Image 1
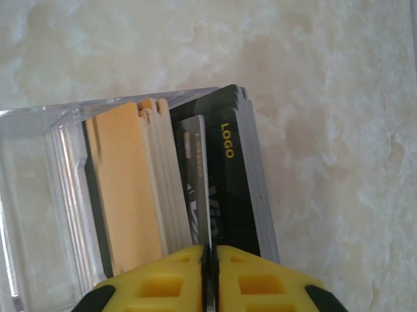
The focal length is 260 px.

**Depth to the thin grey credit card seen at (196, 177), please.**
I'd say 11.2 cm.

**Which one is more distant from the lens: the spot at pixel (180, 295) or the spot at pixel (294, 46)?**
The spot at pixel (294, 46) is the more distant one.

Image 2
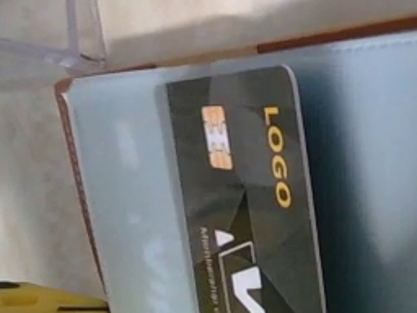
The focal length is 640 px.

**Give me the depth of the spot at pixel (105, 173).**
The camera is 16.5 cm from the spot at pixel (105, 173).

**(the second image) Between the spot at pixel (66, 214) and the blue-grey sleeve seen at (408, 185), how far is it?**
Somewhere around 16.8 cm.

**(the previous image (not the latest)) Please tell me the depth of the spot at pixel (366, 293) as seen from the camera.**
I'd say 25.0 cm.

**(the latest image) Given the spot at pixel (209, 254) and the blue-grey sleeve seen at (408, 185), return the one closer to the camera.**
The blue-grey sleeve seen at (408, 185) is nearer the lens.

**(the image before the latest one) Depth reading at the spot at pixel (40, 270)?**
Roughly 14.0 cm from the viewpoint.

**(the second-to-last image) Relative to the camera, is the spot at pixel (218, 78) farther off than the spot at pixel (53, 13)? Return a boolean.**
true

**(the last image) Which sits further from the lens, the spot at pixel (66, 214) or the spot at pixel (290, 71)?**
The spot at pixel (66, 214) is more distant.

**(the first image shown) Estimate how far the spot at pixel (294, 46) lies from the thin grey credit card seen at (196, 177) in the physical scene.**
About 18.5 cm.

